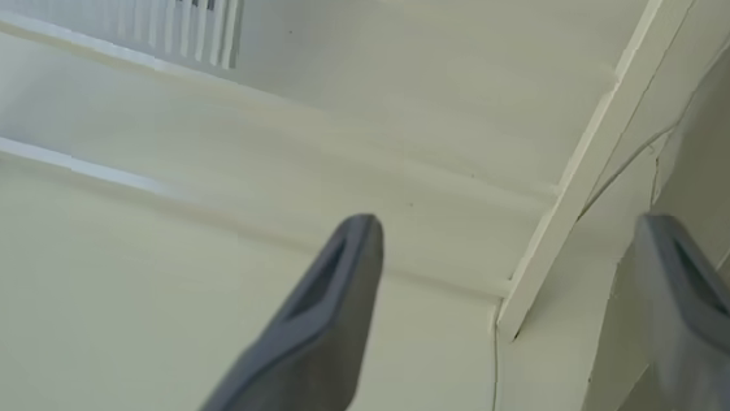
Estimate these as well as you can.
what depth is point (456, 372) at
100.6 centimeters
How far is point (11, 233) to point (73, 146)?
14.8 centimeters
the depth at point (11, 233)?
101.2 centimeters
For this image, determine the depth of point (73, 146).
102.8 centimeters
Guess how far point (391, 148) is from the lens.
100.8 centimeters
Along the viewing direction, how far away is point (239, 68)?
106.3 centimeters
